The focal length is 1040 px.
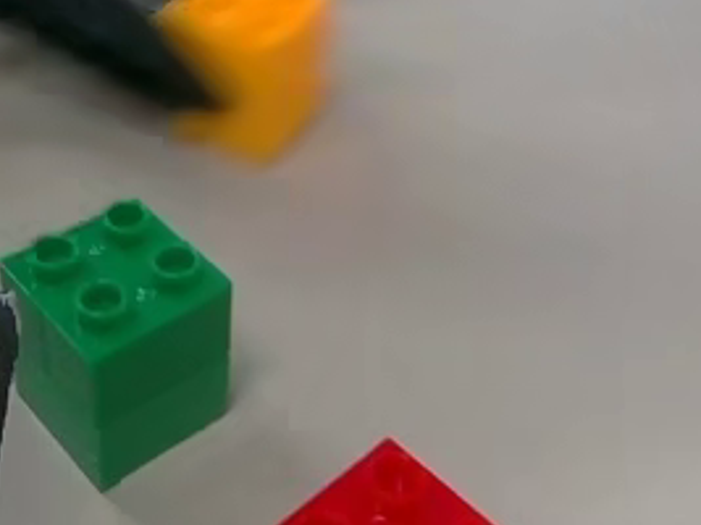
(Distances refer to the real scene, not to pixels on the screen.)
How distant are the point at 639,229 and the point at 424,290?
0.197ft

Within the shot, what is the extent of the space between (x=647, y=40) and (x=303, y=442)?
18.9 cm

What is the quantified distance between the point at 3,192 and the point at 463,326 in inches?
4.39

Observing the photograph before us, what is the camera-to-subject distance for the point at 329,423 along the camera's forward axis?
0.20 meters

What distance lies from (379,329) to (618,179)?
0.09 meters

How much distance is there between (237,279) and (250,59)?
53mm

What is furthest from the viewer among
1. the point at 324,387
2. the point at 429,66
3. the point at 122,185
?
the point at 429,66

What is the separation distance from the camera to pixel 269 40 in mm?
241

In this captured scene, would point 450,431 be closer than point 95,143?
Yes

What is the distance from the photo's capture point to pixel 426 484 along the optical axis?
0.521ft

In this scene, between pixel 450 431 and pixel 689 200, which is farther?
pixel 689 200

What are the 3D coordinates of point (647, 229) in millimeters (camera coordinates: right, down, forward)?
(72, -8, 257)

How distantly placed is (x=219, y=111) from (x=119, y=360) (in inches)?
3.96

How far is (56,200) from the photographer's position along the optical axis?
0.791ft

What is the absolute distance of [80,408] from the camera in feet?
0.59

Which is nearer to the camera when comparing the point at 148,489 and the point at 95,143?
the point at 148,489

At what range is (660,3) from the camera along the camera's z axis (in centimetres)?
34.2

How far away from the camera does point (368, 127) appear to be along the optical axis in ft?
0.90

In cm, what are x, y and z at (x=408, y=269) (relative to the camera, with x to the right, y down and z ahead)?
(1.3, 0.1, 23.8)

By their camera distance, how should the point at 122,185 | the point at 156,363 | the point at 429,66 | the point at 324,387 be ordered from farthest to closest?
the point at 429,66
the point at 122,185
the point at 324,387
the point at 156,363

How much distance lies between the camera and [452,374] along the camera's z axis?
21.7cm

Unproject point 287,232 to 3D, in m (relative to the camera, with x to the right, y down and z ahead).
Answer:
(-0.015, -0.007, 0.242)

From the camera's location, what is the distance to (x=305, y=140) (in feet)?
0.88
